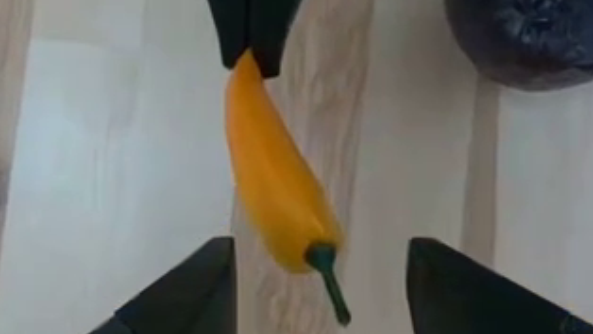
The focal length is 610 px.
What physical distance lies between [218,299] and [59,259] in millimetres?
170

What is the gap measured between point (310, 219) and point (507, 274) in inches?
6.38

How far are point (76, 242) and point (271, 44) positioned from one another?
14.6 centimetres

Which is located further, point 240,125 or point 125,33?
point 125,33

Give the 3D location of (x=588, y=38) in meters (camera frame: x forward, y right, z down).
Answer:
(0.194, 0.091, -0.040)

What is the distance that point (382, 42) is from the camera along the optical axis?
24.4 centimetres

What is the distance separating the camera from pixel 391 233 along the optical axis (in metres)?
0.242

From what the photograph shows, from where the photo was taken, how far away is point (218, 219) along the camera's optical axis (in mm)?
237

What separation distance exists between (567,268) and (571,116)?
0.061 meters

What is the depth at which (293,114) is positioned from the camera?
24.1cm

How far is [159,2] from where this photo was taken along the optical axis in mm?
238

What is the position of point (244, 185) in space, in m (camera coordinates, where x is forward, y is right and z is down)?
(0.115, -0.010, 0.004)

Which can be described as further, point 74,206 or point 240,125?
point 74,206

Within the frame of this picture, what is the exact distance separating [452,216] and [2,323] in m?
0.179

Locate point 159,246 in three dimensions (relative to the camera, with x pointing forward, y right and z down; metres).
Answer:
(0.235, -0.053, 0.031)

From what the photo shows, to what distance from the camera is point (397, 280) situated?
0.792 feet

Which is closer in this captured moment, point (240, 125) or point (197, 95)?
point (240, 125)

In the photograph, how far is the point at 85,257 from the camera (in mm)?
233

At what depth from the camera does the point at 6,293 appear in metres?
0.230

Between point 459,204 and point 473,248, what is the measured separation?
0.058 ft

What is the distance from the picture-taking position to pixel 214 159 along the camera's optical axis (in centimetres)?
23.8
